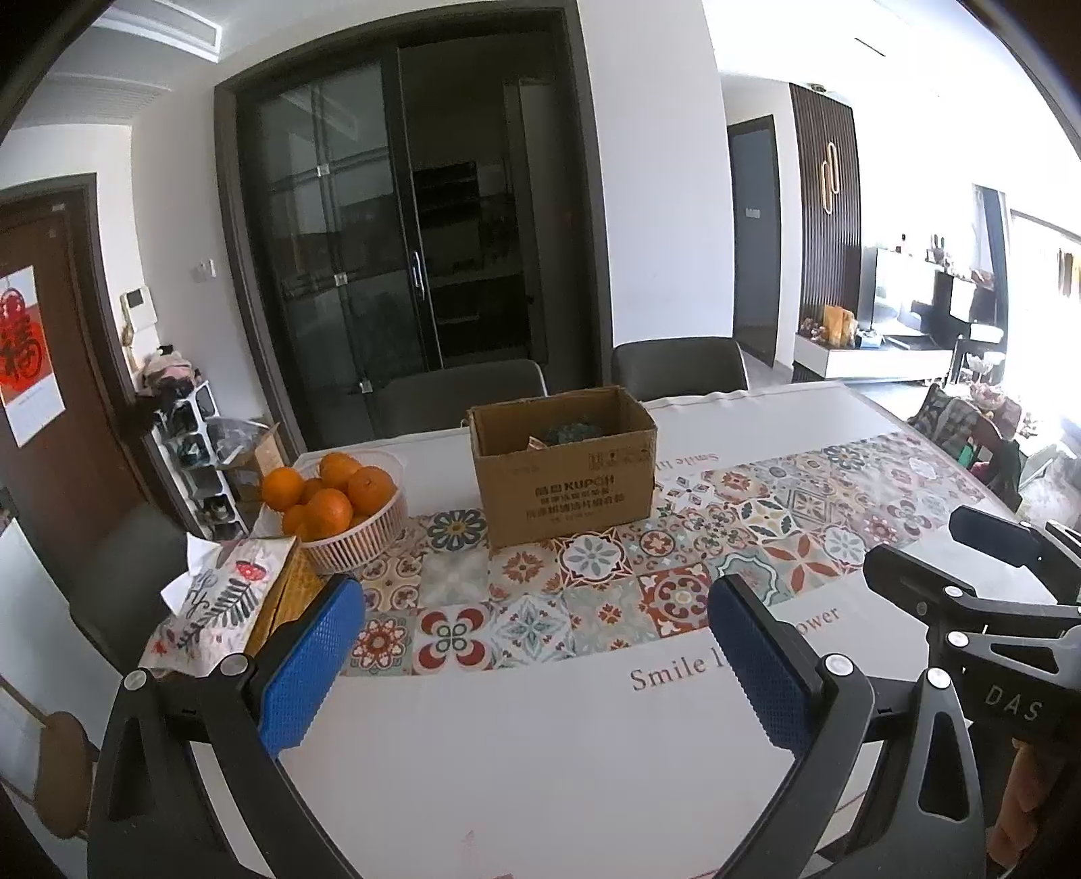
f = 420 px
What's the open cardboard box's width? -> 23.1cm.
For this image, determine the depth of the woven holder. -> 40.6cm.
